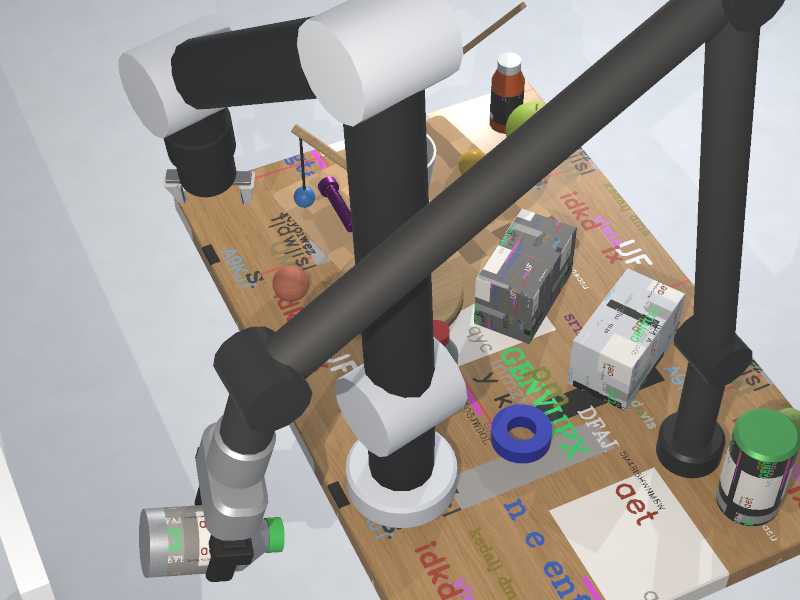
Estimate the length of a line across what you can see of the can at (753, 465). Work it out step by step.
True size ~ 6.4 cm
Edge pixels: (726, 457), (788, 477)
Apparent size = sqrt((788 - 726)**2 + (477 - 457)**2) = 65 px
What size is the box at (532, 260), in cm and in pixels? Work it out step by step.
True size ~ 14.5 cm
Edge pixels: (492, 329), (555, 221)
Apparent size = sqrt((555 - 492)**2 + (329 - 221)**2) = 125 px
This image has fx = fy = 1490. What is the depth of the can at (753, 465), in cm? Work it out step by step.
Depth = focal length * true size / apparent size = 1490 * 6.4 / 65 = 146.7 cm
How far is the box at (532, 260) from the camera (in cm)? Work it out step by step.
Depth = focal length * true size / apparent size = 1490 * 14.5 / 125 = 172.8 cm
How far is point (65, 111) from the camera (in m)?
3.061
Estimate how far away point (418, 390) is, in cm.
142.0
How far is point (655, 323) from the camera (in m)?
1.630
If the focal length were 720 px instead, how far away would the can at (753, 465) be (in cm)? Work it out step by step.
Depth = focal length * true size / apparent size = 720 * 6.4 / 65 = 70.9 cm
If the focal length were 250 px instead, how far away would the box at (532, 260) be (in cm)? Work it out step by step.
Depth = focal length * true size / apparent size = 250 * 14.5 / 125 = 29.0 cm
